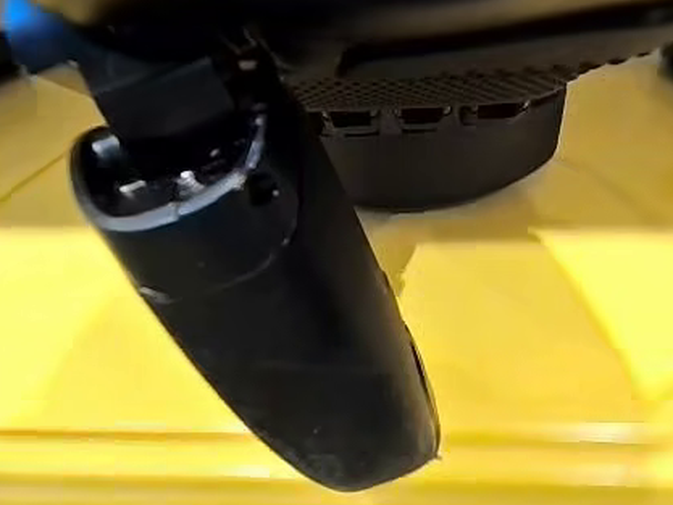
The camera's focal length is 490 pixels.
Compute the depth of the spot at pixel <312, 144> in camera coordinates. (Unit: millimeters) That's 64 mm.
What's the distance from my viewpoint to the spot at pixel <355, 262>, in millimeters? Depth: 70 mm.
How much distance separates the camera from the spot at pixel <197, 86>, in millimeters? The camera is 57 mm from the spot at pixel <197, 86>.
